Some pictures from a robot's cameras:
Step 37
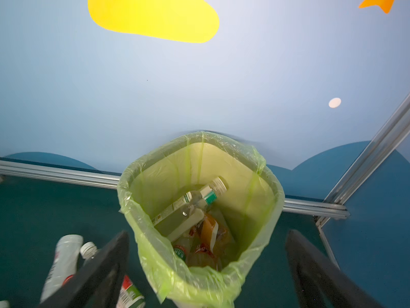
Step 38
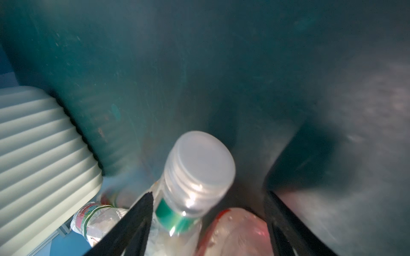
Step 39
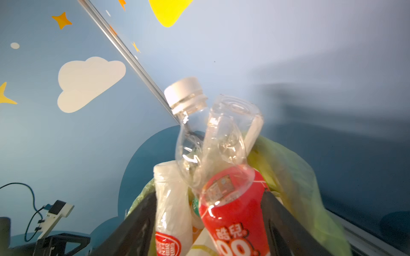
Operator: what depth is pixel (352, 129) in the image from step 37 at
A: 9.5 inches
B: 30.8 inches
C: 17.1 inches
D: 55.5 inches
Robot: C: 17.1 inches
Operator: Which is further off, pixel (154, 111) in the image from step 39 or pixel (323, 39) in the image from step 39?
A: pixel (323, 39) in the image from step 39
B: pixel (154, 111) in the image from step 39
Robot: B: pixel (154, 111) in the image from step 39
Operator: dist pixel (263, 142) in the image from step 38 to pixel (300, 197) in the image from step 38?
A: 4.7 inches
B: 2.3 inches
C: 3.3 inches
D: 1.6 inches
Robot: D: 1.6 inches
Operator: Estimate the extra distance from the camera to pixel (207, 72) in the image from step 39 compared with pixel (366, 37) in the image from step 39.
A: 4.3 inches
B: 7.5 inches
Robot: B: 7.5 inches
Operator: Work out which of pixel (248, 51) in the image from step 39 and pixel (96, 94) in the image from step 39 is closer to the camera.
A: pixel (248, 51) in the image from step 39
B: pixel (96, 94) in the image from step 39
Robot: A: pixel (248, 51) in the image from step 39
